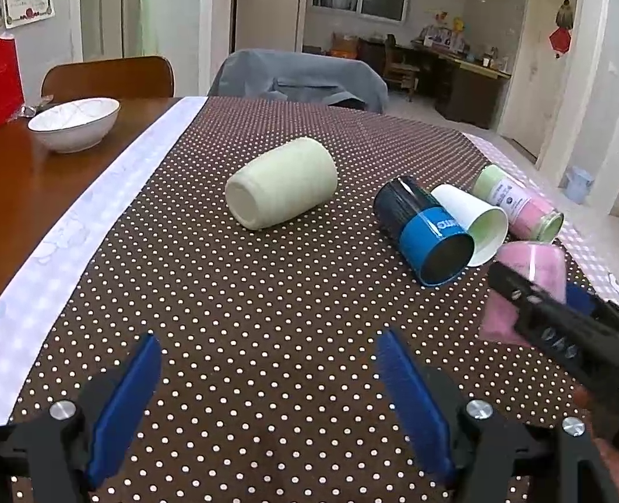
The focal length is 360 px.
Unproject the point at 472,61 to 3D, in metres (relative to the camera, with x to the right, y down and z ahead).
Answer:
(2.051, -2.271, 3.601)

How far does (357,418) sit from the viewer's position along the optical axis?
22.3 cm

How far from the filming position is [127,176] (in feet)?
1.407

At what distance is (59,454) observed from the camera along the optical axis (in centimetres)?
5.1

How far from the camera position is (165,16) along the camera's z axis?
1837mm

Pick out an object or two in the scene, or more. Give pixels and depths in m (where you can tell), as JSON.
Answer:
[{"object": "pale green cup", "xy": [283, 189], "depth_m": 0.349}, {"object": "white bowl", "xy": [76, 122]}, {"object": "blue-black cup", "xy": [429, 230], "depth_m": 0.319}, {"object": "pink-green glass cup", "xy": [522, 204]}, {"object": "pink cup", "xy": [541, 266], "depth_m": 0.202}, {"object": "brown dotted cloth", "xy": [266, 320], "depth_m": 0.281}]

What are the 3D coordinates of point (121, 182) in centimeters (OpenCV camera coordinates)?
(-24.4, -9.0, 41.5)

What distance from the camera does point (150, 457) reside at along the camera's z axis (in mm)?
177

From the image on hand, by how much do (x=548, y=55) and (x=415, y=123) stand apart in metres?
3.660

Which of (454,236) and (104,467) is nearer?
(104,467)

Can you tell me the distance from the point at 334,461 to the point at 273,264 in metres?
0.191

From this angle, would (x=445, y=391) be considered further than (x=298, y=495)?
No

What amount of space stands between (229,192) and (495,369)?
304mm

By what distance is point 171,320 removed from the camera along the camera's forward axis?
0.265 metres

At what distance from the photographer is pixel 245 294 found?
30.1 cm

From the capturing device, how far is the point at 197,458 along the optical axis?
0.185m

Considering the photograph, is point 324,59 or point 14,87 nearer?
point 14,87

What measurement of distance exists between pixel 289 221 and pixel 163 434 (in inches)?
10.39
